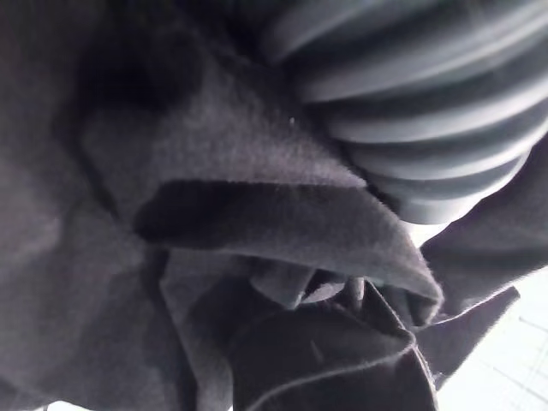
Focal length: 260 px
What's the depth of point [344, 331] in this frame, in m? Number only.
0.067
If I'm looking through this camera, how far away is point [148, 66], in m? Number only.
0.048
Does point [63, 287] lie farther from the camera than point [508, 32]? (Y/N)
Y
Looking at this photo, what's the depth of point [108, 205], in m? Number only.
0.058
